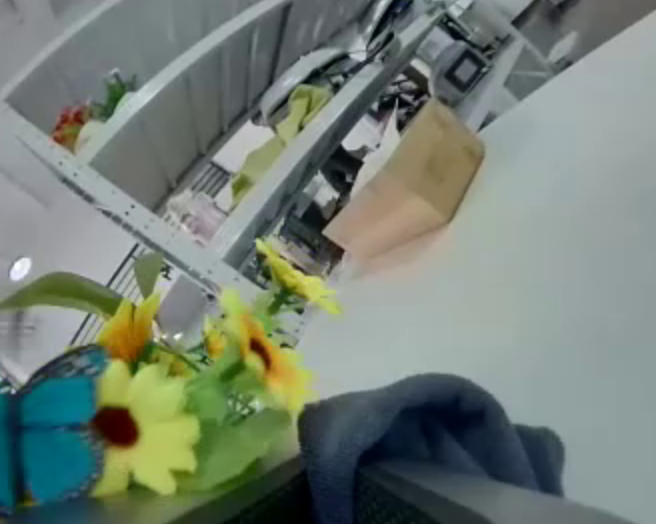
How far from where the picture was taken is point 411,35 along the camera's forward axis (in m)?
0.999

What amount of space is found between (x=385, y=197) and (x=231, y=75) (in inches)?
42.42

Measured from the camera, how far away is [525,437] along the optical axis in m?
0.089

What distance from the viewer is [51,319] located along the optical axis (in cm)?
521.1

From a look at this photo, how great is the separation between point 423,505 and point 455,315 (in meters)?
0.143

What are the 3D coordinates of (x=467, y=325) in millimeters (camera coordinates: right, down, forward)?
(85, 37, 171)

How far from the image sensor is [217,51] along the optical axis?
0.814m

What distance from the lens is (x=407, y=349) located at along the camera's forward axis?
0.213 metres

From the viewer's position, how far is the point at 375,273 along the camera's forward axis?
1.296 ft

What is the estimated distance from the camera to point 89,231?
567.0cm

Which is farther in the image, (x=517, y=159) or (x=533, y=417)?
(x=517, y=159)

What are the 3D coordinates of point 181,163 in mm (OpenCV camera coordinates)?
(-602, -420, 1174)

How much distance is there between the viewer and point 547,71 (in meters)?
1.399

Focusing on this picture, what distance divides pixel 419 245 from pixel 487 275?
137 mm

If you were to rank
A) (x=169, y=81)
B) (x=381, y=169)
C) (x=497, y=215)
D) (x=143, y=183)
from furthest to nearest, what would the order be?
(x=143, y=183)
(x=169, y=81)
(x=381, y=169)
(x=497, y=215)

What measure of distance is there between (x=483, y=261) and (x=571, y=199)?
0.070 metres

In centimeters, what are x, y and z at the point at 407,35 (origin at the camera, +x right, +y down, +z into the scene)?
(28.2, -83.9, 98.3)

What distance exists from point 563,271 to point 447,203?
162mm

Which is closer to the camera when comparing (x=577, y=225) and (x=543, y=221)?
(x=577, y=225)

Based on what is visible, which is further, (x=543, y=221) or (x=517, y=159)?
(x=517, y=159)

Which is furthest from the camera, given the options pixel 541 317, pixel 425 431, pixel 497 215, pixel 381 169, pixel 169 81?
pixel 169 81

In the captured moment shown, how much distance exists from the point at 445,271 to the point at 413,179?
94mm

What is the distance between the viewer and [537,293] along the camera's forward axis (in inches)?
5.37
